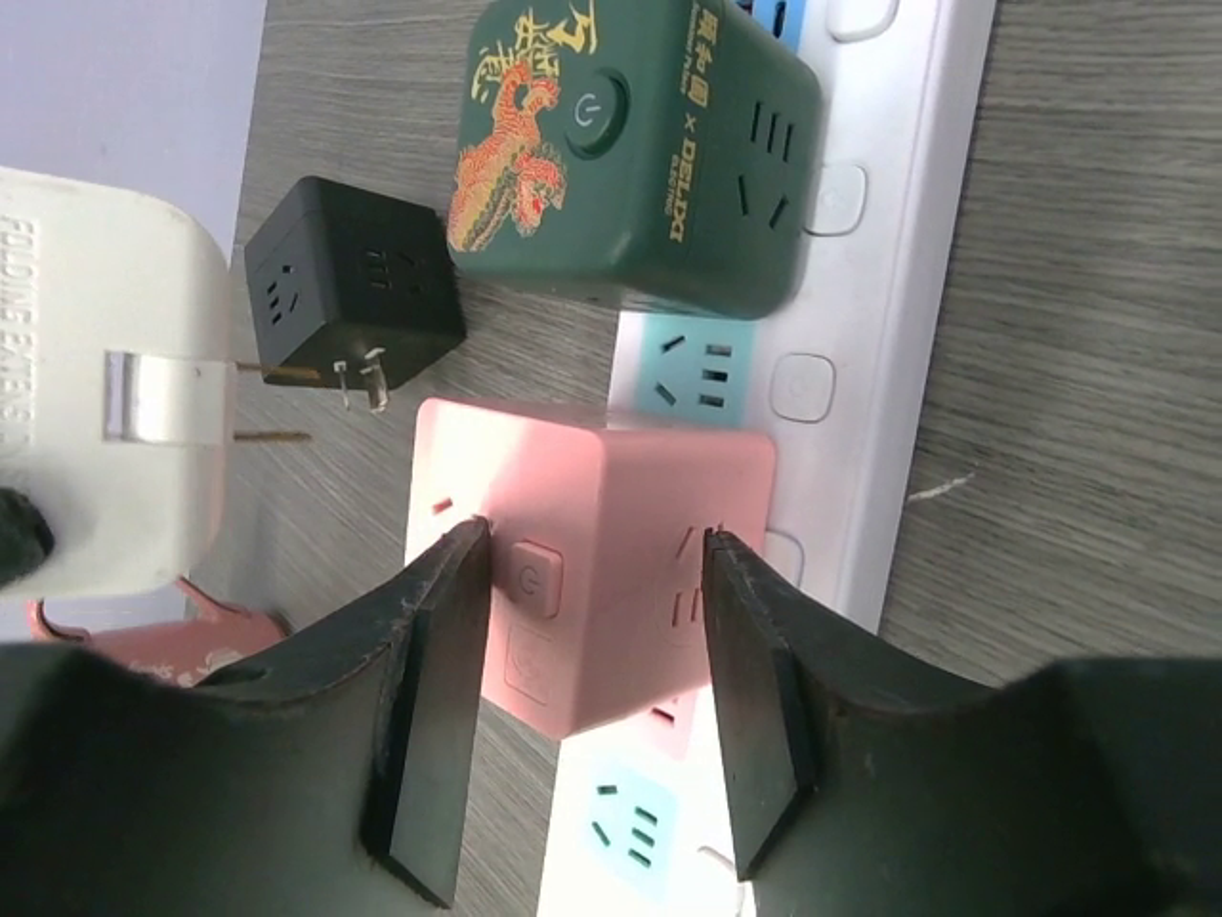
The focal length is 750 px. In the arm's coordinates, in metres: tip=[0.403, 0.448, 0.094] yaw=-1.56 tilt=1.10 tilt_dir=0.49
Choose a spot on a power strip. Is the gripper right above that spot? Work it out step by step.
Power strip: at (825, 377)
Going straight down, the gripper lands at: (599, 547)
Gap right in the image ≈ 0.027 m
Gap up in the image ≈ 0.037 m
Image right, in the arm's axes = (cos(yaw), sin(yaw)) = (cos(-1.56), sin(-1.56)) = (0.011, -1.000)
Image up, in the arm's axes = (-sin(yaw), cos(yaw)) = (1.000, 0.011)
Move = gap right · image right + gap up · image up = 0.027 · (0.011, -1.000) + 0.037 · (1.000, 0.011) = (0.037, -0.027) m
New position = tip + move = (0.403, 0.448) + (0.037, -0.027) = (0.440, 0.421) m
Distance to move = √(0.037² + (-0.027)²) = 0.046 m
Lined up (within 0.02 m)? 0.046 ≥ 0.02, so no
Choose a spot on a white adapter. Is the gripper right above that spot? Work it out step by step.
White adapter: at (117, 371)
Going straight down, the gripper lands at: (599, 547)
Gap right in the image ≈ -0.033 m
Gap up in the image ≈ 0.029 m
Image right, in the arm's axes = (cos(yaw), sin(yaw)) = (cos(-1.56), sin(-1.56)) = (0.011, -1.000)
Image up, in the arm's axes = (-sin(yaw), cos(yaw)) = (1.000, 0.011)
Move = gap right · image right + gap up · image up = -0.033 · (0.011, -1.000) + 0.029 · (1.000, 0.011) = (0.029, 0.033) m
New position = tip + move = (0.403, 0.448) + (0.029, 0.033) = (0.432, 0.481) m
Distance to move = √(0.029² + 0.033²) = 0.044 m
Lined up (within 0.02 m)? 0.044 ≥ 0.02, so no
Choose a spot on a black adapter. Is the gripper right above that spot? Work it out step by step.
Black adapter: at (350, 268)
Going straight down, the gripper lands at: (599, 547)
Gap right in the image ≈ -0.144 m
Gap up in the image ≈ 0.090 m
Image right, in the arm's axes = (cos(yaw), sin(yaw)) = (cos(-1.56), sin(-1.56)) = (0.011, -1.000)
Image up, in the arm's axes = (-sin(yaw), cos(yaw)) = (1.000, 0.011)
Move = gap right · image right + gap up · image up = -0.144 · (0.011, -1.000) + 0.090 · (1.000, 0.011) = (0.088, 0.145) m
New position = tip + move = (0.403, 0.448) + (0.088, 0.145) = (0.491, 0.593) m
Distance to move = √(0.088² + 0.145²) = 0.170 m
Lined up (within 0.02 m)? 0.170 ≥ 0.02, so no
